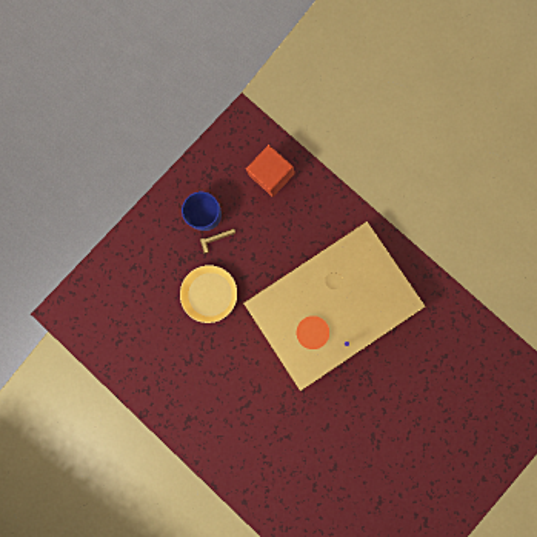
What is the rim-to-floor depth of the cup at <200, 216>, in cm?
2.8

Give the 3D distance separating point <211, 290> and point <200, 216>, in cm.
10.1

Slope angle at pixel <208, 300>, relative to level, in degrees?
0

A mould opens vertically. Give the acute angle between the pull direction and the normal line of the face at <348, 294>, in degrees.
1

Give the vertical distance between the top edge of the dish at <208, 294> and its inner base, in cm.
1.1

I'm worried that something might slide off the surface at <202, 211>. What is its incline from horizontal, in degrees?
0

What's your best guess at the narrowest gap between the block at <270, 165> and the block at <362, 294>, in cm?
10.2

